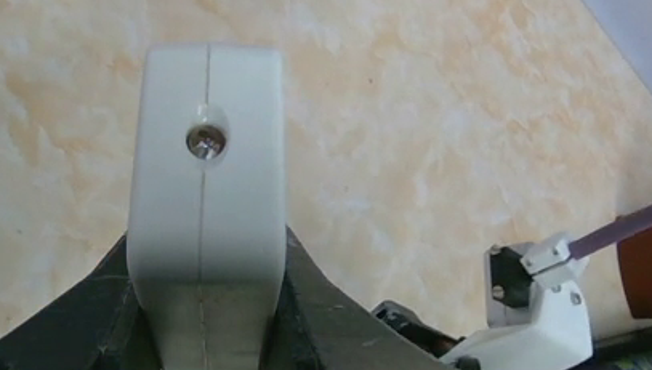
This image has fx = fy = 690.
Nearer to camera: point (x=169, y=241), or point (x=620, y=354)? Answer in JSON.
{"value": "point (x=169, y=241)"}
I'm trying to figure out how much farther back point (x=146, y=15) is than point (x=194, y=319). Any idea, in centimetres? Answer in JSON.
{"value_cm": 29.7}
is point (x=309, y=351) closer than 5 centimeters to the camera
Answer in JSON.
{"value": false}
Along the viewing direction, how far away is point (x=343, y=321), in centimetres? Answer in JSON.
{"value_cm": 10.6}
